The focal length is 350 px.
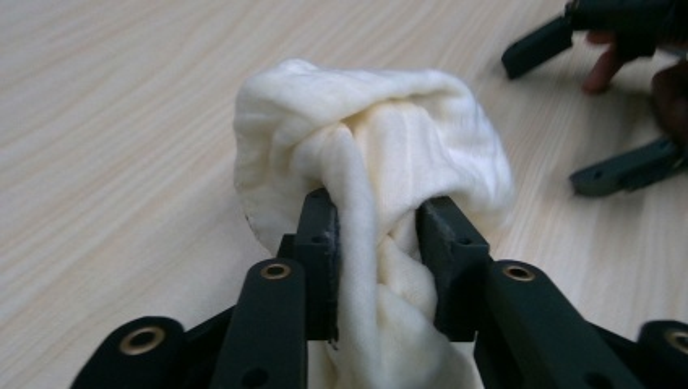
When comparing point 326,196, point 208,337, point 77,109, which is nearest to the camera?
point 208,337

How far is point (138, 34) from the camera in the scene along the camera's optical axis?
22.4 cm

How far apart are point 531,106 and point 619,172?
0.079 m

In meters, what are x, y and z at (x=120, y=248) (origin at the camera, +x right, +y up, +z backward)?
(-0.094, -0.023, -0.147)

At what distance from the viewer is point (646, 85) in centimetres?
24.7

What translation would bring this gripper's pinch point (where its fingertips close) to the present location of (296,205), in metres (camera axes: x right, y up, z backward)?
(-0.025, 0.004, -0.001)

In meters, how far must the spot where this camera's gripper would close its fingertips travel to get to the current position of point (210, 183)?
0.093

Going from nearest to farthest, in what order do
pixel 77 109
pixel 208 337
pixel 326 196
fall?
pixel 208 337, pixel 326 196, pixel 77 109

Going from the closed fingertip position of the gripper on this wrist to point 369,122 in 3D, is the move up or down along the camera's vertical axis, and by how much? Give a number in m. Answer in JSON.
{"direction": "up", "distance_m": 0.027}

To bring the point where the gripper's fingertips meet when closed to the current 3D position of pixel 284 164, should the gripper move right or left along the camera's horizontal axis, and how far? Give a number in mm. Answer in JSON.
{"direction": "left", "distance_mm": 28}

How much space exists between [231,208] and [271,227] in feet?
0.158

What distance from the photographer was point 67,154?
16.9 centimetres

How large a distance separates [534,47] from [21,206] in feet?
0.937

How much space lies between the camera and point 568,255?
16.7 cm

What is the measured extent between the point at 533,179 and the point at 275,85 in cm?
15.4

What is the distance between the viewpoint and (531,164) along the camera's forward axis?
0.196 meters

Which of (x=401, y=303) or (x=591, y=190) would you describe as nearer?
(x=401, y=303)

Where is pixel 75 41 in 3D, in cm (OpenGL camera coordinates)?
(-16.5, 9.5, -21.5)

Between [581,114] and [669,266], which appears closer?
[669,266]

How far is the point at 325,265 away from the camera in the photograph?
0.248 feet

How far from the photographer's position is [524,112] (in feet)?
0.724

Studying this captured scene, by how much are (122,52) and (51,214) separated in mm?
114

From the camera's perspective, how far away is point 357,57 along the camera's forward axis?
234mm

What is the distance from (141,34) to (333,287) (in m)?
0.230

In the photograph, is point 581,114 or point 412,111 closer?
point 412,111

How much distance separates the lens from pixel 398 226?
9.3 cm

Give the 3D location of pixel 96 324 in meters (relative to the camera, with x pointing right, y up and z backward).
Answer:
(-0.092, -0.049, -0.130)
